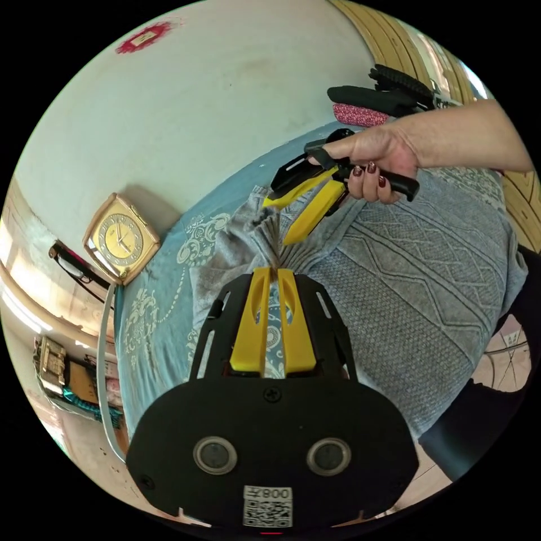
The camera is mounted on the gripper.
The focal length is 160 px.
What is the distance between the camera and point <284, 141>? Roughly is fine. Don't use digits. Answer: Seventy-six centimetres.
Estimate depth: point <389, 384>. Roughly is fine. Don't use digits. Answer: Fifteen centimetres.
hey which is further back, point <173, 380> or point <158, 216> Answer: Point <158, 216>.
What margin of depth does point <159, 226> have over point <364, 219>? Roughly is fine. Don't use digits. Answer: Forty-seven centimetres.
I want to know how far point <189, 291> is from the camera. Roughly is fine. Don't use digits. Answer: Forty-five centimetres.
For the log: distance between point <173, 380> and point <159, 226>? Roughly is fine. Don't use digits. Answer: Eighty-two centimetres.
